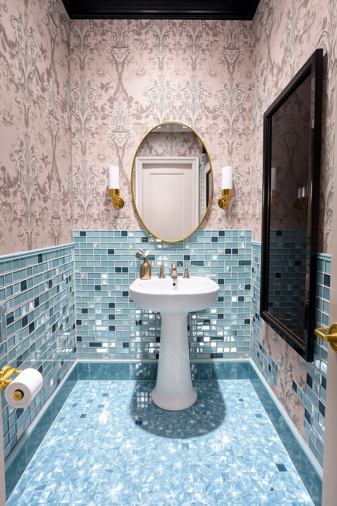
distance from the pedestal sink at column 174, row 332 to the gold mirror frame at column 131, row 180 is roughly 1.04 m
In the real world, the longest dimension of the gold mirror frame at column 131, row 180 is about 0.80 m.
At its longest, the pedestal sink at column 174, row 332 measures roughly 0.80 m.
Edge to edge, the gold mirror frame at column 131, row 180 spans 0.54 m.
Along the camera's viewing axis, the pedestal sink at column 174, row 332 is 1.99 m out.
